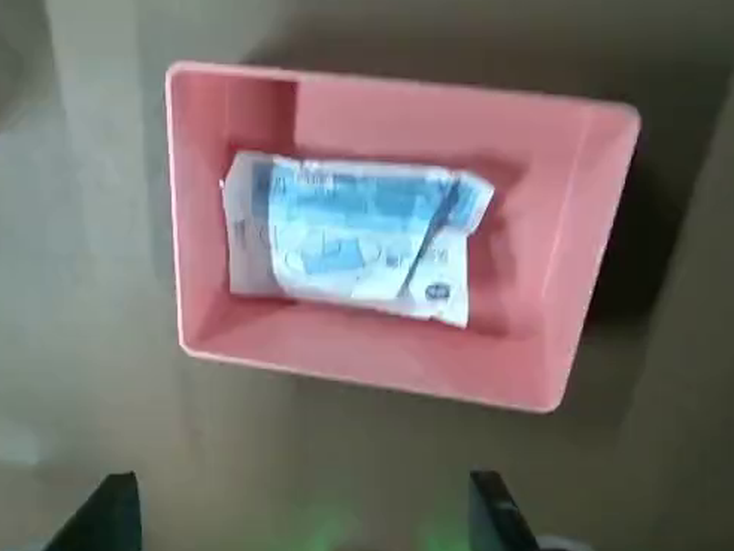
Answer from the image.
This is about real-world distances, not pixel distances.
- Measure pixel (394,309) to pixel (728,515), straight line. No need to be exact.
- 0.41 m
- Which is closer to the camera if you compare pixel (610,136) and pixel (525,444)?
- Pixel (610,136)
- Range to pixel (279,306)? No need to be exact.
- 0.57 m
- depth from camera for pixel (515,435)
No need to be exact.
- 0.61 m
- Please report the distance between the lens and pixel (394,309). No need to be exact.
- 0.55 m
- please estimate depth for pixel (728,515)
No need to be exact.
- 0.61 m
